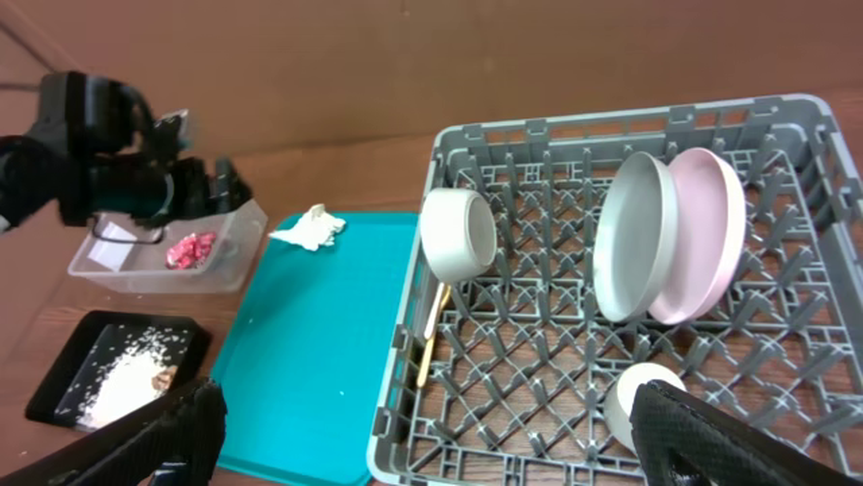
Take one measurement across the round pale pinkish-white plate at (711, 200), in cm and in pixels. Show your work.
Physical size ≈ 15.7 cm
Edges: (690, 318), (713, 154)
Size in the image = sqrt((713 - 690)^2 + (318 - 154)^2) = 166 px
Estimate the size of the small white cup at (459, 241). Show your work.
Physical size ≈ 10.3 cm
Edges: (450, 190), (466, 279)
Size in the image = sqrt((466 - 450)^2 + (279 - 190)^2) = 90 px
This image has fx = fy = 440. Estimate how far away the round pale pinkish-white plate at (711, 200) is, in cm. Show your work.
Distance = focal length * physical size / size in the image = 440 * 15.7 / 166 = 41.6 cm
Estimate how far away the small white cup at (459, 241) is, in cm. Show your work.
Distance = focal length * physical size / size in the image = 440 * 10.3 / 90 = 50.4 cm
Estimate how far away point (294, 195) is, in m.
0.853
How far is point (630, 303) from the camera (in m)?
0.467
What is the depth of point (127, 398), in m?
0.695
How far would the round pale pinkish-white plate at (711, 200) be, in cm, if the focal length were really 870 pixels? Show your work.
Distance = focal length * physical size / size in the image = 870 * 15.7 / 166 = 82.3 cm
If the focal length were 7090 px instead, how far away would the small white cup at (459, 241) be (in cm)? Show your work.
Distance = focal length * physical size / size in the image = 7090 * 10.3 / 90 = 811.4 cm
